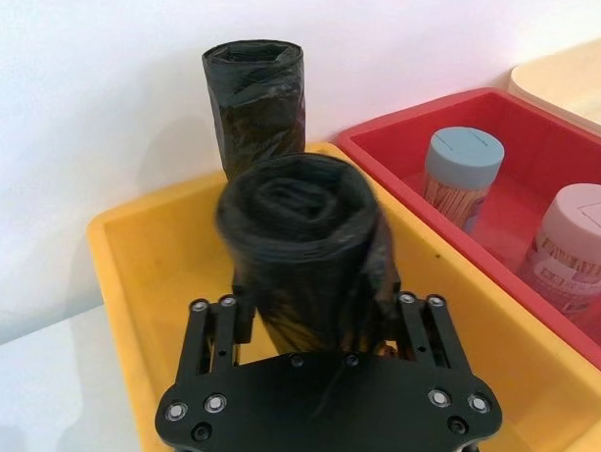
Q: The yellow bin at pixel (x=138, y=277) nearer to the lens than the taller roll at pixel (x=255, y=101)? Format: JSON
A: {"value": false}
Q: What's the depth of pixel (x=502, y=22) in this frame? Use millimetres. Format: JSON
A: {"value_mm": 337}
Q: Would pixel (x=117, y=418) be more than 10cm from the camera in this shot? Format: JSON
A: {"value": true}
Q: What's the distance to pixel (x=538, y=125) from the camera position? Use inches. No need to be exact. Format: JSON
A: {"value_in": 13}
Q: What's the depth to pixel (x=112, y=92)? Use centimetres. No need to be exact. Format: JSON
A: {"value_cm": 21}
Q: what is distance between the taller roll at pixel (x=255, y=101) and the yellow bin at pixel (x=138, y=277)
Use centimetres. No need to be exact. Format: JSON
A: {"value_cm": 16}
